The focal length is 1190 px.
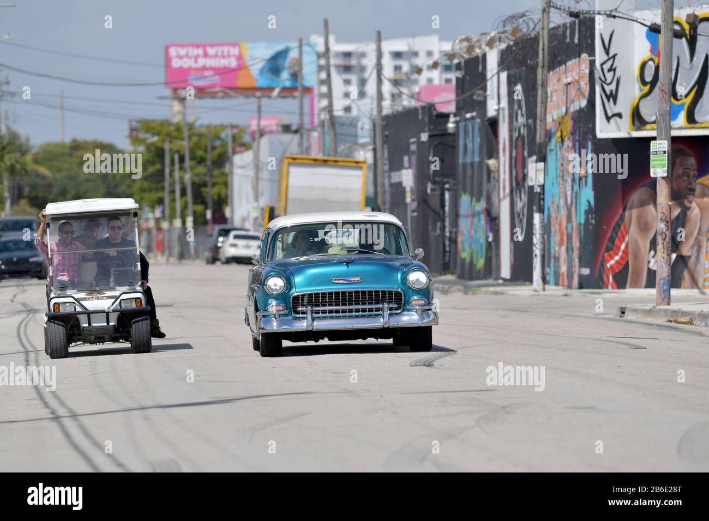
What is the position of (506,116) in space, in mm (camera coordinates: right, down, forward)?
(4534, -4275, 35312)

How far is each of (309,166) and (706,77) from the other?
11961 mm

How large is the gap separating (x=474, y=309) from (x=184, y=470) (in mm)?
17015

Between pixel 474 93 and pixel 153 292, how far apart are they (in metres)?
12.2

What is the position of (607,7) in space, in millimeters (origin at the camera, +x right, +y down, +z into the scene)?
(5773, -5785, 27109)

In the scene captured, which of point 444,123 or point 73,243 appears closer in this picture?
point 73,243

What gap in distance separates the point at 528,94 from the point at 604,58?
18.0ft

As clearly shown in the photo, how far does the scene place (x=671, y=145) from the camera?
26812 millimetres

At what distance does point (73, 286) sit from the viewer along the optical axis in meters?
15.6

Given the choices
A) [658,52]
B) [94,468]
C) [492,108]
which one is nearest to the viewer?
[94,468]

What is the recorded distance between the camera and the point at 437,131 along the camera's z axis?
4325cm

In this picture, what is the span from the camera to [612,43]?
27.5 m

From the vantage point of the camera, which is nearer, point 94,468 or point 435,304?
point 94,468

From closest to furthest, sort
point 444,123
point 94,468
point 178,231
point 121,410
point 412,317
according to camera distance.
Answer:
point 94,468
point 121,410
point 412,317
point 444,123
point 178,231

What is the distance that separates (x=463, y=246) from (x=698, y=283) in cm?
1263

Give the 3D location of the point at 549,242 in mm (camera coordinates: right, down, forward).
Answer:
(5204, -488, 31688)

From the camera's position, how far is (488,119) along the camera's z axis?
36.9 meters

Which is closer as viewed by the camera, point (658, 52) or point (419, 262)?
point (419, 262)

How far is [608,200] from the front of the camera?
92.5ft

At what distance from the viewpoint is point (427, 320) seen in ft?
44.6

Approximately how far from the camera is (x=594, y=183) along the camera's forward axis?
28.3 meters

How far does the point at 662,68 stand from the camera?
22.0 meters

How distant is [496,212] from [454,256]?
590cm
